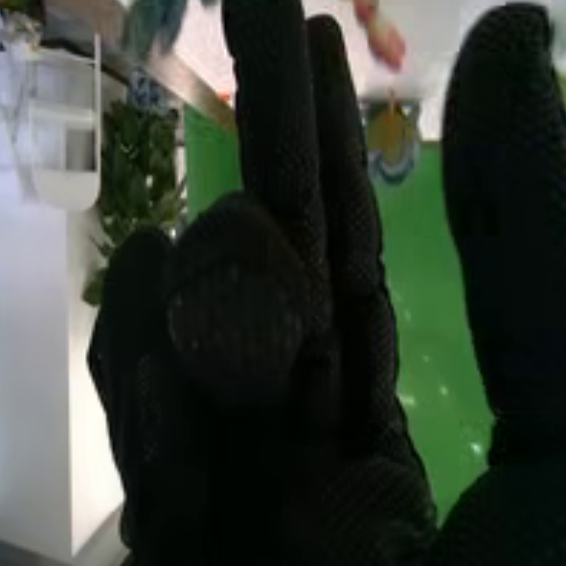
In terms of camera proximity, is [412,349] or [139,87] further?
[139,87]

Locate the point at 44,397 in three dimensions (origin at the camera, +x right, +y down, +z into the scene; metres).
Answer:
(-1.883, 0.511, 2.520)

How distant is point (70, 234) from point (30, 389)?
0.776 metres

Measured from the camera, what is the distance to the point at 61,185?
2356 mm

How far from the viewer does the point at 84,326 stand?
8.620ft

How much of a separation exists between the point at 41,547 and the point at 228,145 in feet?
8.808

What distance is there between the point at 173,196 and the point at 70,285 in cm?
88.0

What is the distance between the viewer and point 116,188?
2.610 metres

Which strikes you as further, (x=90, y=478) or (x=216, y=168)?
(x=90, y=478)

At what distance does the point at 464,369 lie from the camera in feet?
3.655

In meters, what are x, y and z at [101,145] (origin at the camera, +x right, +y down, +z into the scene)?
(-1.442, -0.618, 2.547)

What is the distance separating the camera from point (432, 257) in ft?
3.591

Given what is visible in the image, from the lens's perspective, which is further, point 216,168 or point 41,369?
point 41,369

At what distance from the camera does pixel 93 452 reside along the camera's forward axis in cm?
276.6

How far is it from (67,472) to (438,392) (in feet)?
8.952

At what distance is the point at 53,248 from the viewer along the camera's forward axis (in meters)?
2.439

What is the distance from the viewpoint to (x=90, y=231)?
8.650 ft

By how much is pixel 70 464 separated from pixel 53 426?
0.214 metres

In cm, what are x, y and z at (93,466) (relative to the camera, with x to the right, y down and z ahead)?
(-164.1, 89.5, 277.2)

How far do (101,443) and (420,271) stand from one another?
111.46 inches

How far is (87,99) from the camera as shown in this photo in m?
2.336
